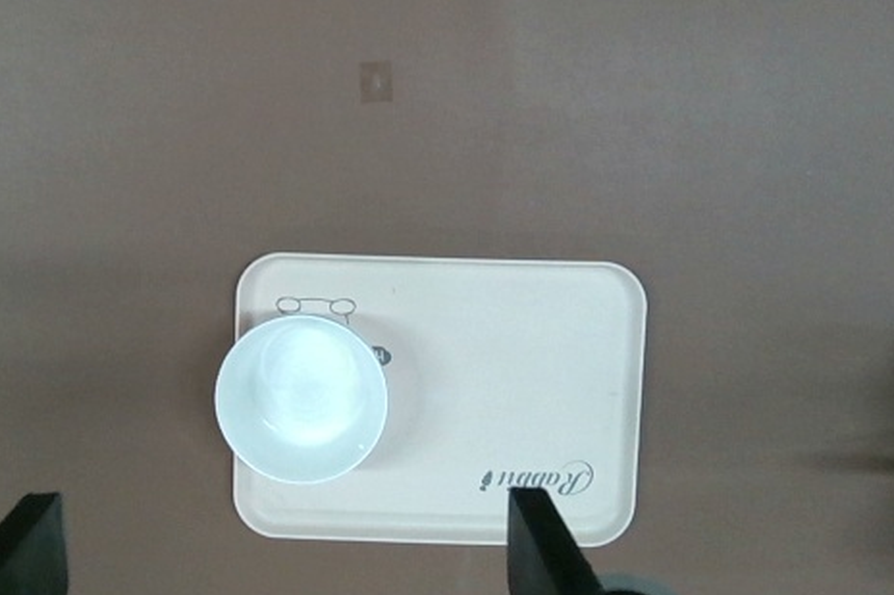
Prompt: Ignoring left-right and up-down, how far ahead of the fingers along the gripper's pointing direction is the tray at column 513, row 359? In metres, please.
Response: 0.396

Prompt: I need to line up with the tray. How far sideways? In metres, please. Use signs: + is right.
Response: 0.143

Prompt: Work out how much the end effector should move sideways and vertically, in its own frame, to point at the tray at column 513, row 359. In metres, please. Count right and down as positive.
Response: 0.143, 0.076

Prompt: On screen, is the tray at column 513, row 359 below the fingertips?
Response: no

